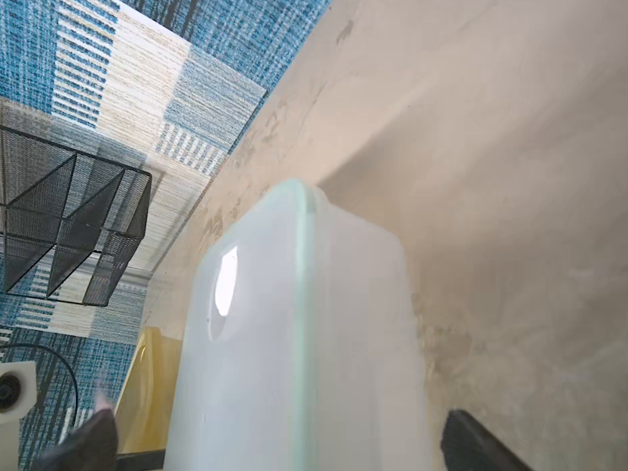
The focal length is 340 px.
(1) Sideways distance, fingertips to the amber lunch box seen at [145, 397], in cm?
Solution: left 12
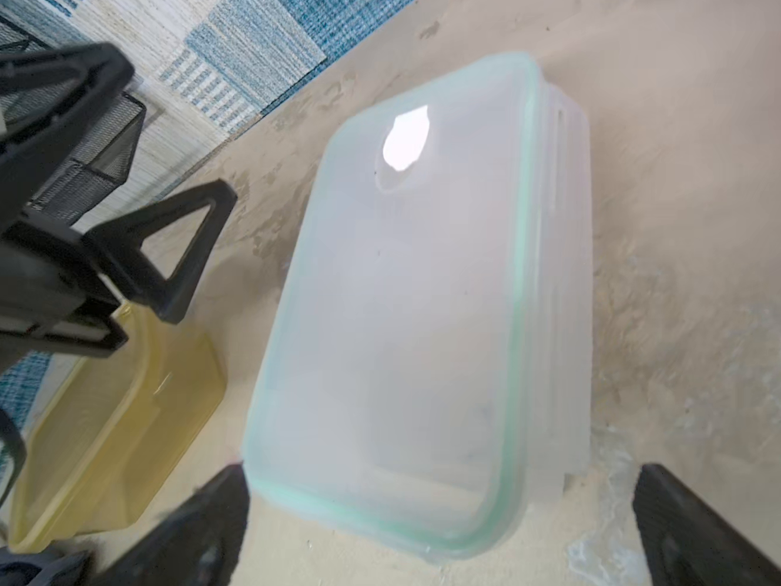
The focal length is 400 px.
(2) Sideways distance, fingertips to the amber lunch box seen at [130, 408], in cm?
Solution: left 22
